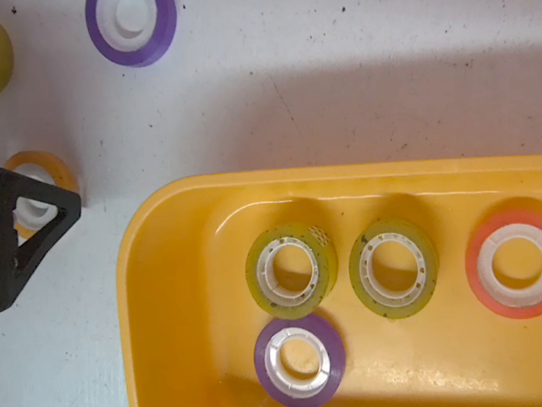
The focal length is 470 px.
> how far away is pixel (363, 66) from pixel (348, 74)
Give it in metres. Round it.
Estimated: 0.01 metres.
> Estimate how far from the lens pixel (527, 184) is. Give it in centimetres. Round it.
Its depth is about 22 centimetres.
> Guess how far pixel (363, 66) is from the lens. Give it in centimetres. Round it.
The depth is 25 centimetres.
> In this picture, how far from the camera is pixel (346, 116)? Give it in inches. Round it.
Looks like 10 inches.
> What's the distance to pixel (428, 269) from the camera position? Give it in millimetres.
That's 227 millimetres.
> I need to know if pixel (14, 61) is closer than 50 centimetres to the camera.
Yes
